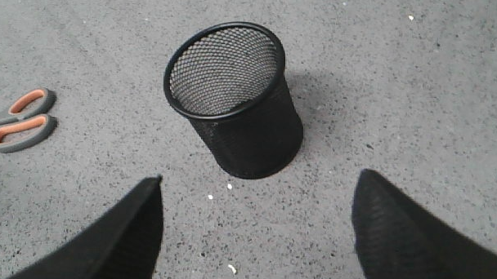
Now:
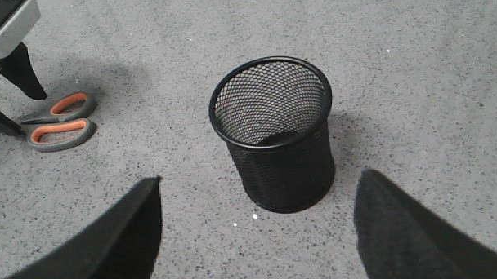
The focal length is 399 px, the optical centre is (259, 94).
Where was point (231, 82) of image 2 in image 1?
[184, 56]
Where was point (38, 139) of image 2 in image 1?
[0, 141]
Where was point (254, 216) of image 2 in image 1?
[229, 186]
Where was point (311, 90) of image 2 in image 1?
[266, 53]
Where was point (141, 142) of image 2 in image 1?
[108, 130]
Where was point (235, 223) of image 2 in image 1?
[210, 196]
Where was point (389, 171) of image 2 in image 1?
[355, 123]
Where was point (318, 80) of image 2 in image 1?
[270, 41]
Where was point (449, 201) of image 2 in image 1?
[415, 143]
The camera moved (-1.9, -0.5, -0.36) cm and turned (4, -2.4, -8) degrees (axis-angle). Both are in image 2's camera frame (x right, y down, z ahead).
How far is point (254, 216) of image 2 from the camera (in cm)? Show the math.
Match in image 1: (229, 186)
Lens distortion: small
Corrected for the turn = (229, 186) rotated by (-4, 2.4, 8) degrees = (231, 211)
Shift in x = 231 − 254 = -23 px
Pixels from centre = 231 − 259 = -28 px
Depth = (focal length × move right − pixels from centre × move ahead) / shift = (399 × (-1.9) − (-28) × (-0.36)) / (-23) = (-758.1 − 10.08) / (-23) = -768.18 / (-23) = 33.4 cm
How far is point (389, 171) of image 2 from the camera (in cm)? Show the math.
Match in image 1: (355, 123)
Lens distortion: small
Corrected for the turn = (355, 123) rotated by (-4, 2.4, 8) degrees = (367, 166)
Shift in x = 367 − 389 = -22 px
Pixels from centre = 367 − 259 = 108 px
Depth = (focal length × move right − pixels from centre × move ahead) / shift = (399 × (-1.9) − 108 × (-0.36)) / (-22) = (-758.1 − (-38.88)) / (-22) = -719.22 / (-22) = 32.7 cm
